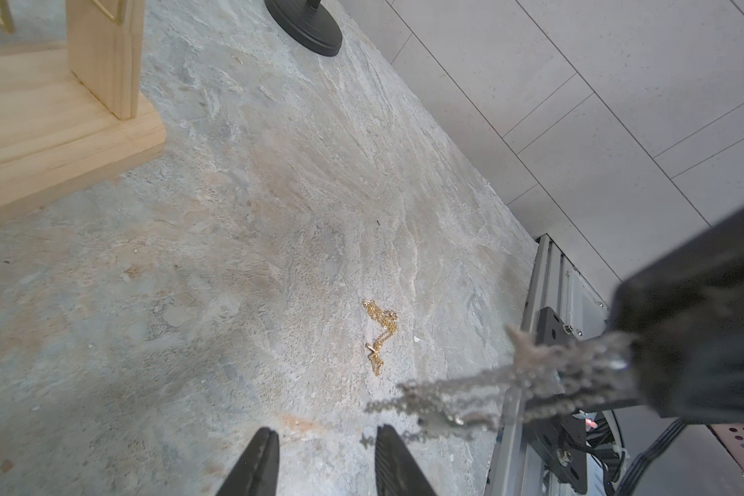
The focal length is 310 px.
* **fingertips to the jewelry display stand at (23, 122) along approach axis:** 11.2 centimetres
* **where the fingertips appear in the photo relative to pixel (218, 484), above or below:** Above
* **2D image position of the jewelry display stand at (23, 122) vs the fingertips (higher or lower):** Higher
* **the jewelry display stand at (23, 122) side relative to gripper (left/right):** Left
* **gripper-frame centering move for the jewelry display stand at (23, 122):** Left by 15.8 centimetres, up by 7.4 centimetres
